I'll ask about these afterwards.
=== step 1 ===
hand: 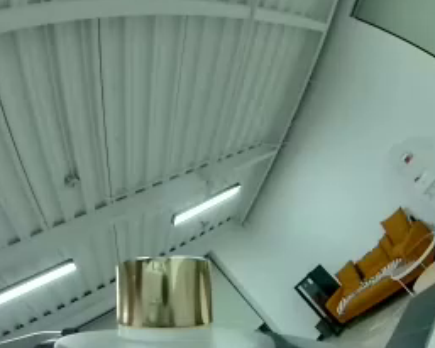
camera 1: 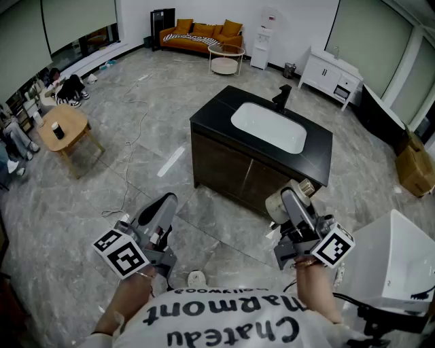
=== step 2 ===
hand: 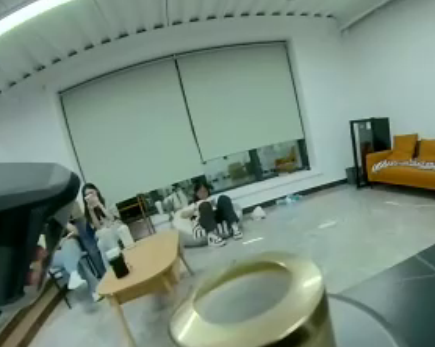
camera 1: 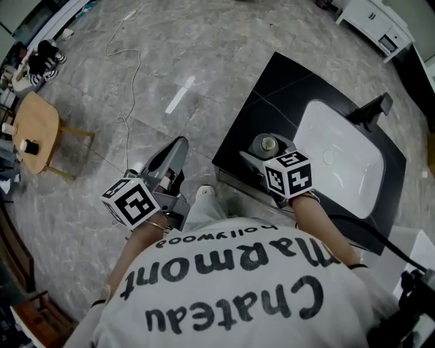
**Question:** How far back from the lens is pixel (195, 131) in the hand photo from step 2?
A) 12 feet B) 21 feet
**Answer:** A

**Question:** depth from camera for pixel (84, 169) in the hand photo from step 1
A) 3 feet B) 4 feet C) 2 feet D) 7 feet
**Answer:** D

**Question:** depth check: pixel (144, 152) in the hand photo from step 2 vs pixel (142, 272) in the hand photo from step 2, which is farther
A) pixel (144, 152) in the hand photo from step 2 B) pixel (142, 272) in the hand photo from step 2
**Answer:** A

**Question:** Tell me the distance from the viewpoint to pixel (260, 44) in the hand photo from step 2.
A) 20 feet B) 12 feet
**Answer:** B

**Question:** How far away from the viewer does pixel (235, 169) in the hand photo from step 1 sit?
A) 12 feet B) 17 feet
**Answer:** A

